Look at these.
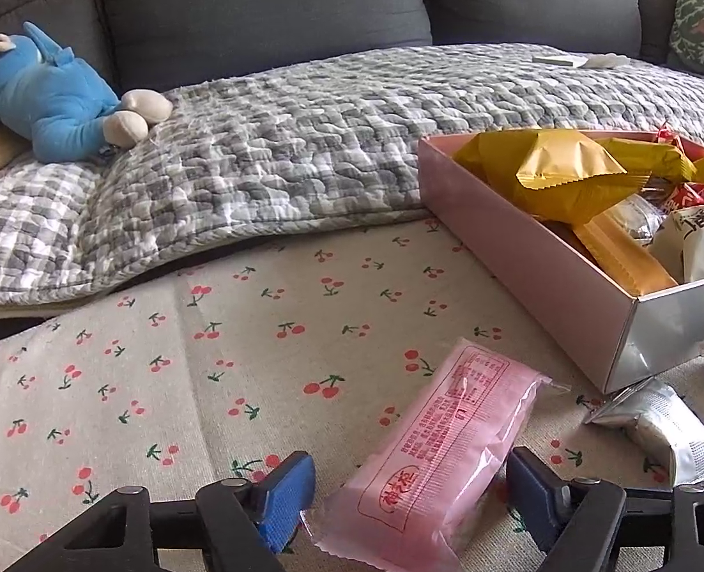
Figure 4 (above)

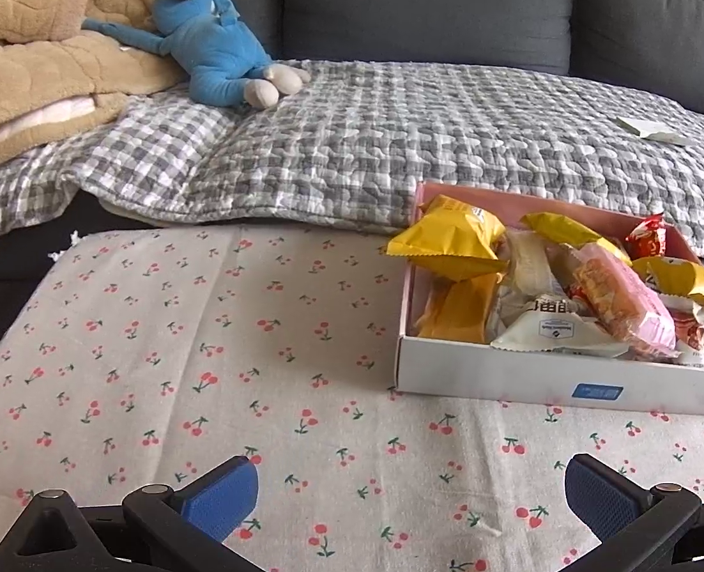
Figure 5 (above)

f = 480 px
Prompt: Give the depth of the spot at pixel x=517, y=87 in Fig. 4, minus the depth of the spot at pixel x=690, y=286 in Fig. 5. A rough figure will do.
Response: 12 centimeters.

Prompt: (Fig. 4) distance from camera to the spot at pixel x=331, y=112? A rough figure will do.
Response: 35 centimeters.

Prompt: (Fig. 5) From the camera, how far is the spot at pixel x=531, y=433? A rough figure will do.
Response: 26 centimeters.

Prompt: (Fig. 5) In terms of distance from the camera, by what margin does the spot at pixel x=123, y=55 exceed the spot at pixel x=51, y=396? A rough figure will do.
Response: 38 centimeters.

